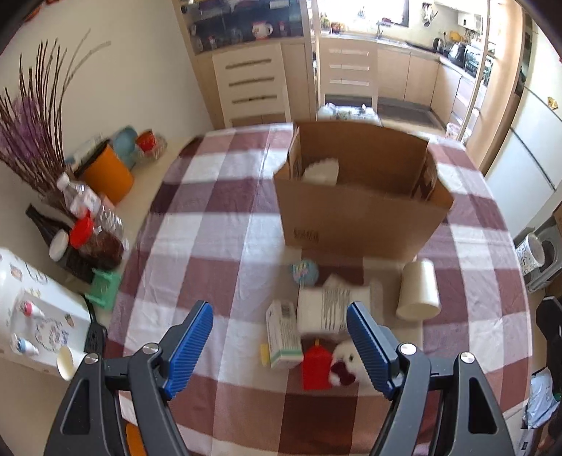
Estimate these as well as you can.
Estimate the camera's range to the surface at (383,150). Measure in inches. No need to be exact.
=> 13
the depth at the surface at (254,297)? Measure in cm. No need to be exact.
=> 34
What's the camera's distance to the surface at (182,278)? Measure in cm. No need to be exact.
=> 36
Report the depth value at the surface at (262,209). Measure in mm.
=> 437
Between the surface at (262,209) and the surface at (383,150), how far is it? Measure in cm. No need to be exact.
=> 25
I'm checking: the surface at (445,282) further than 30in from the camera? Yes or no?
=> no
